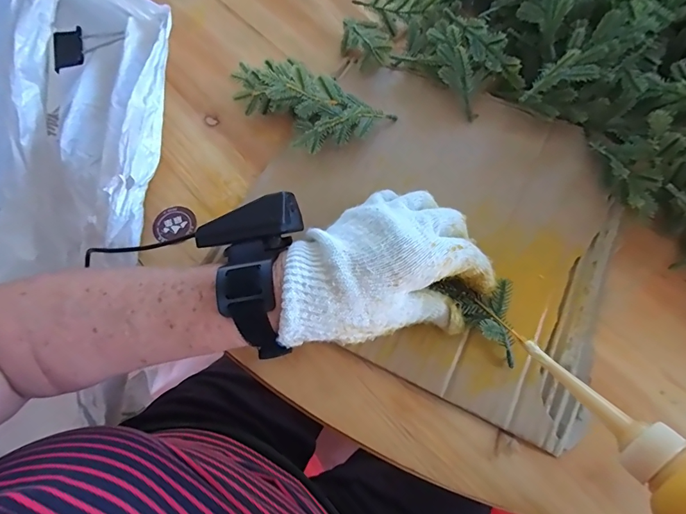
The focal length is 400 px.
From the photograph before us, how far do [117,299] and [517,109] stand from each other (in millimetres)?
344

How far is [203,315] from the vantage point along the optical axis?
24.3 centimetres

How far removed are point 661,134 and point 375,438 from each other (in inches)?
11.83

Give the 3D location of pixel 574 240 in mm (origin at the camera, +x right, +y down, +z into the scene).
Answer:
(176, -12, 304)

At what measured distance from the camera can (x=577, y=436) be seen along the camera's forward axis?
0.861ft

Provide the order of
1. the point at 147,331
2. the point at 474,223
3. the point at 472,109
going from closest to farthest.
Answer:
the point at 147,331 < the point at 474,223 < the point at 472,109

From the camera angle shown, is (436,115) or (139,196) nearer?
(139,196)

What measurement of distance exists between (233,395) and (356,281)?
1.083ft

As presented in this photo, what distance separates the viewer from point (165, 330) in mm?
245

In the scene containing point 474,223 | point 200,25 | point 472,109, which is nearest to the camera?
point 474,223

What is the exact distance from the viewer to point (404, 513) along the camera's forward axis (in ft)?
1.370

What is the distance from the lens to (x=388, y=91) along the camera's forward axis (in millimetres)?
363

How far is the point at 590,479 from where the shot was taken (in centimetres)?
25.5

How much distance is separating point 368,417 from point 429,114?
0.254 meters

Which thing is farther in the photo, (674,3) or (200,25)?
(200,25)

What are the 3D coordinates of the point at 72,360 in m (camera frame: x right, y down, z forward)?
(-0.168, 0.064, 0.249)

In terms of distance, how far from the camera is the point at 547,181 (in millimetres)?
324

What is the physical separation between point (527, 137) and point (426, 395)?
9.05 inches

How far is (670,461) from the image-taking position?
0.184 metres

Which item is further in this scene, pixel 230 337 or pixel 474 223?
pixel 474 223

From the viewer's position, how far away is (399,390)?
276 millimetres

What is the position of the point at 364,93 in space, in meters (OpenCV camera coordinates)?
(0.020, -0.149, 0.364)

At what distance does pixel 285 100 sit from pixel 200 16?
16.4 cm
